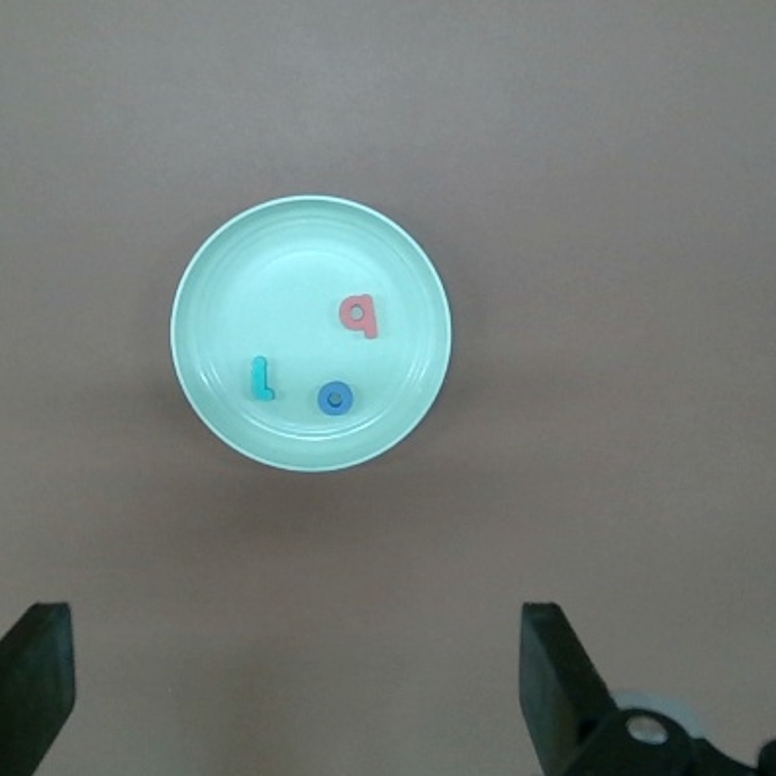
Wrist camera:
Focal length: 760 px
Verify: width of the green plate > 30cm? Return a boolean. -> False
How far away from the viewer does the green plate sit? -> 55.5cm.
